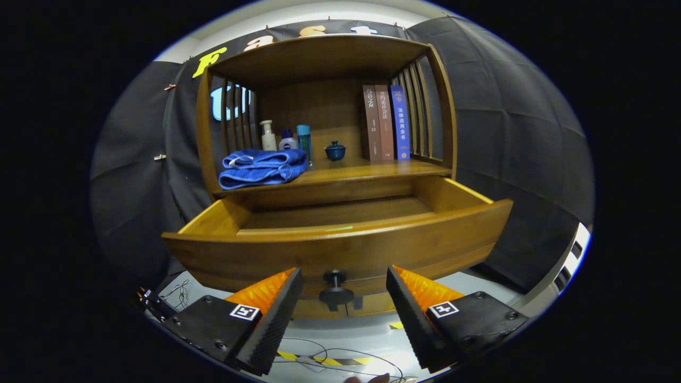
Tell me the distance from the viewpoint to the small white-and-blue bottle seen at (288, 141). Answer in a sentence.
I'd say 20.4 in.
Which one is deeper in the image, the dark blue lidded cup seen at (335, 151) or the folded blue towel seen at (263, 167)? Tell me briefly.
The dark blue lidded cup.
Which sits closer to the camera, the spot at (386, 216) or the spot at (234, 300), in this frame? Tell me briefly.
Closer: the spot at (234, 300)
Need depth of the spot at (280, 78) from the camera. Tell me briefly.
Estimated at 17.8 in.
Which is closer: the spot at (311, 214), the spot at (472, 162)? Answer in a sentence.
The spot at (311, 214) is in front.
